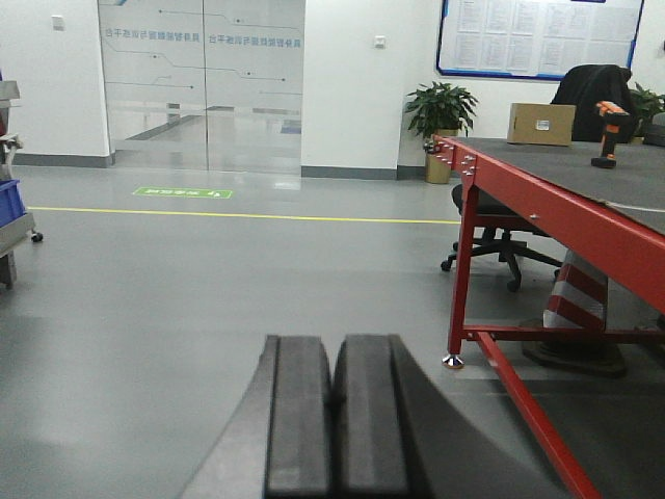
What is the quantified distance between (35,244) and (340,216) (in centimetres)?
190.6

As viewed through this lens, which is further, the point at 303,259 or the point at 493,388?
the point at 303,259

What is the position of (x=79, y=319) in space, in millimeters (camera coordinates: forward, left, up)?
(2067, 998, -350)

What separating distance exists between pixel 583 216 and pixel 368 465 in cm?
103.9

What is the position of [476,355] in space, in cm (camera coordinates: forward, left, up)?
(194.7, -55.4, -46.5)

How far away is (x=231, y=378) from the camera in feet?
5.652

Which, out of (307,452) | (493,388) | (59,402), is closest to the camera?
(307,452)

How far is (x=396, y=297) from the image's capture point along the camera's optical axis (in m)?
2.399

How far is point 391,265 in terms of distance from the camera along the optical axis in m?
2.807

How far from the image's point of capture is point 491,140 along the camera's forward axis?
2047 mm

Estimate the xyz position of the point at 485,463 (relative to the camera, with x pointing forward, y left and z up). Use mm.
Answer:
(74, -22, -33)

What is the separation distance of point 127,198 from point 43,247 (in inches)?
45.09

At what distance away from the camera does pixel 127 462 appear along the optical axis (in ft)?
4.420

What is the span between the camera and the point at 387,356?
102 millimetres

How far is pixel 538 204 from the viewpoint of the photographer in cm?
121.7

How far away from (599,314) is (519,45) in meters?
3.820

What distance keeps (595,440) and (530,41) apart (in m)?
4.373

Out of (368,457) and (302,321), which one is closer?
(368,457)

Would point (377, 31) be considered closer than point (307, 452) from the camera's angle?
No

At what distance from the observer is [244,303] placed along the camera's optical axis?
7.459 feet

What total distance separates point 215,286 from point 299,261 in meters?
0.532

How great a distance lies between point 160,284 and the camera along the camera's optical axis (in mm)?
2423

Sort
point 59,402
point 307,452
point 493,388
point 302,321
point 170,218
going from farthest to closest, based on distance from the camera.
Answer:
point 170,218 > point 302,321 > point 493,388 > point 59,402 > point 307,452
